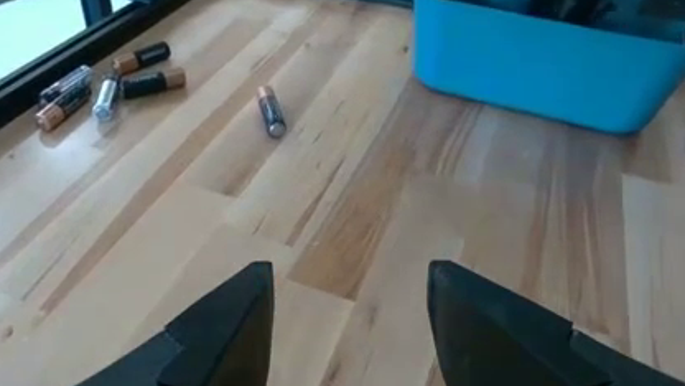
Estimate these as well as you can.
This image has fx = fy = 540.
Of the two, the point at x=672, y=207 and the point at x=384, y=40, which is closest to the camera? The point at x=672, y=207
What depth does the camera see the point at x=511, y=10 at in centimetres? Approximately 48.3 centimetres
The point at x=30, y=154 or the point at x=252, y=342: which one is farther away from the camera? The point at x=30, y=154
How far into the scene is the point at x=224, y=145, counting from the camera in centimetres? Approximately 36.2 centimetres
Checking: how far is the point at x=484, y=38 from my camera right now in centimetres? Approximately 37.8 centimetres
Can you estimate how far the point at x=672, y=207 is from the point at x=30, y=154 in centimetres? Approximately 41.6 centimetres
